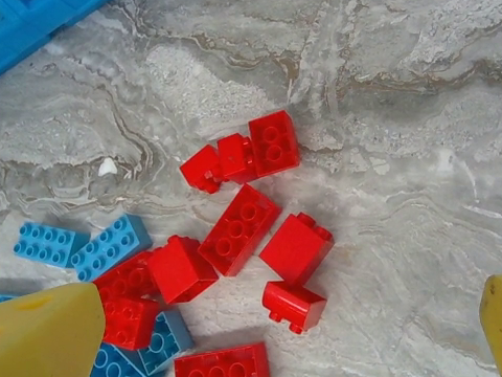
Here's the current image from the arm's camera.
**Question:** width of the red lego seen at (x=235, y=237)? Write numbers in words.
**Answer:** four centimetres

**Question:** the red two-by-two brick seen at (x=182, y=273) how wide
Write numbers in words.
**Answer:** four centimetres

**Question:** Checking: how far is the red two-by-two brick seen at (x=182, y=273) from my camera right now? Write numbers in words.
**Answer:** thirty centimetres

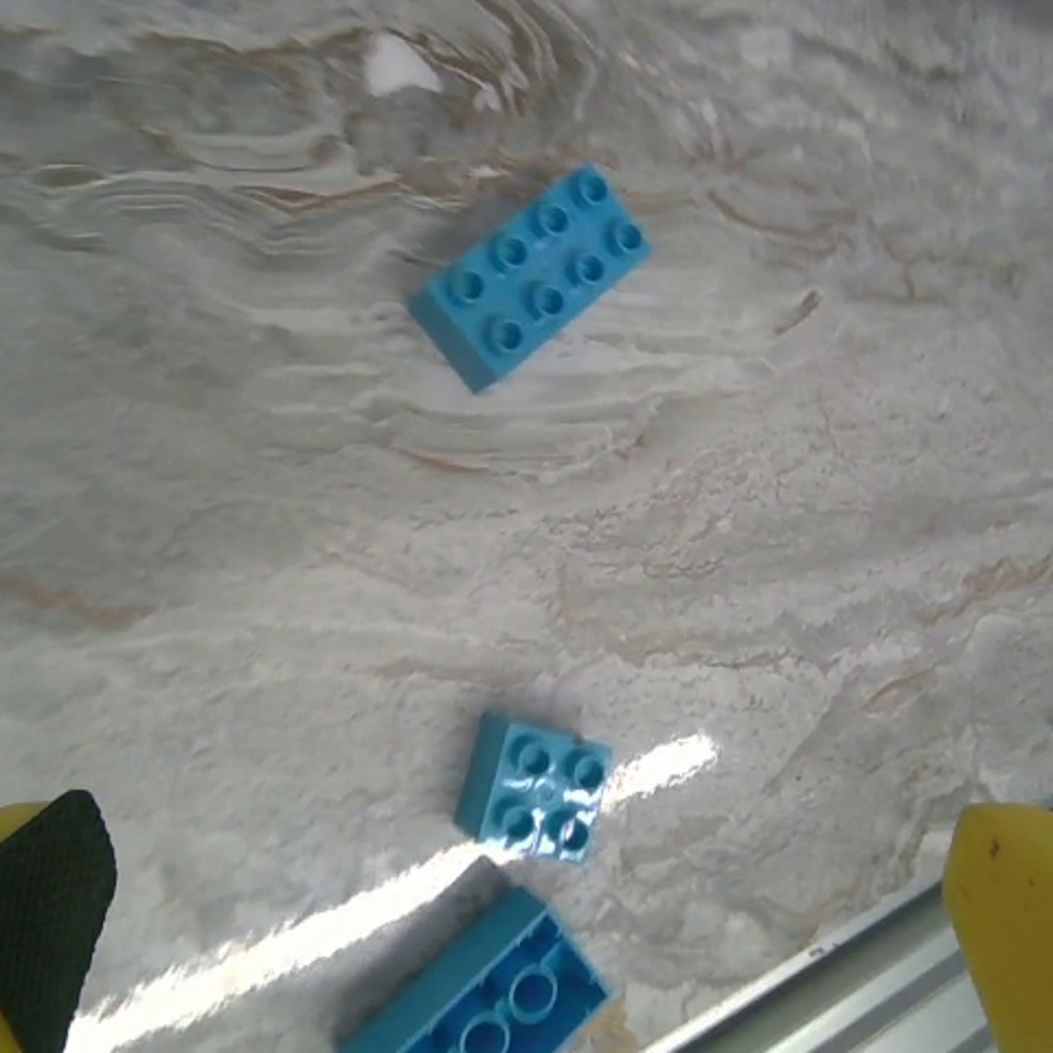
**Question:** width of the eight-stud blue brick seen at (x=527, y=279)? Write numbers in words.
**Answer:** three centimetres

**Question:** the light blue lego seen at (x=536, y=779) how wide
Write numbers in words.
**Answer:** four centimetres

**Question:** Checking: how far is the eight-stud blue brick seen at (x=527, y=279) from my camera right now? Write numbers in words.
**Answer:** twenty-three centimetres

